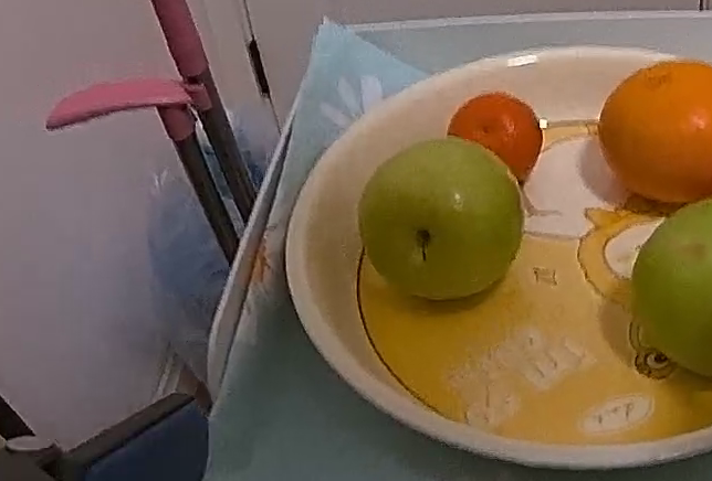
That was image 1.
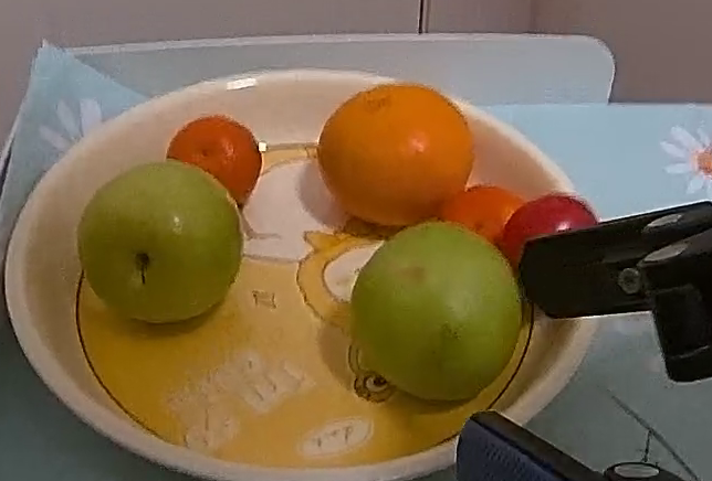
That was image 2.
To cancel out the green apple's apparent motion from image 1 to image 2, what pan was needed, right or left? left
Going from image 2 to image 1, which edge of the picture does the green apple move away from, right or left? left
